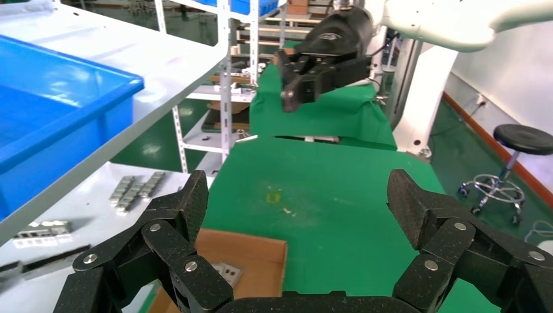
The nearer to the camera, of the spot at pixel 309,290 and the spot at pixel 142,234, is the spot at pixel 142,234.
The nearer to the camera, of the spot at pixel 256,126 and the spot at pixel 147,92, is the spot at pixel 147,92.
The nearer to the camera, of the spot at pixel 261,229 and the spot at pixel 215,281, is the spot at pixel 215,281.
